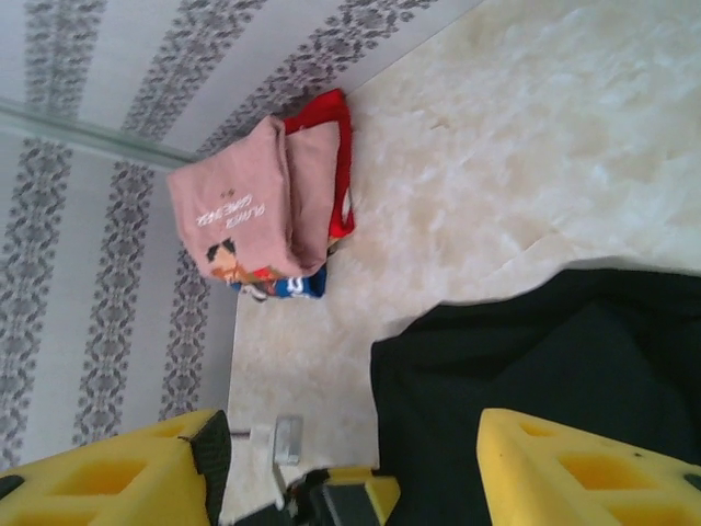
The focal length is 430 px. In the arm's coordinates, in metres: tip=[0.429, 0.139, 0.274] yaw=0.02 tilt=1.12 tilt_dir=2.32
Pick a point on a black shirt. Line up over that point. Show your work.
Black shirt: pixel (548, 407)
Where the gripper would land: right of the image
Gap right in the image ≈ -0.098 m
Gap up in the image ≈ -0.002 m
Image right, in the arm's axes = (cos(yaw), sin(yaw)) = (cos(0.02), sin(0.02)) = (1.000, 0.020)
Image up, in the arm's axes = (-sin(yaw), cos(yaw)) = (-0.020, 1.000)
Move = gap right * image right + gap up * image up = -0.098 * (1.000, 0.020) + (-0.002) * (-0.020, 1.000) = (-0.098, -0.004) m
Target = tip + move = (0.429, 0.139) + (-0.098, -0.004) = (0.331, 0.135) m
Distance to move = sqrt((-0.098)^2 + (-0.004)^2) = 0.098 m
Already lined up (within 0.02 m)? 0.098 >= 0.02, so no
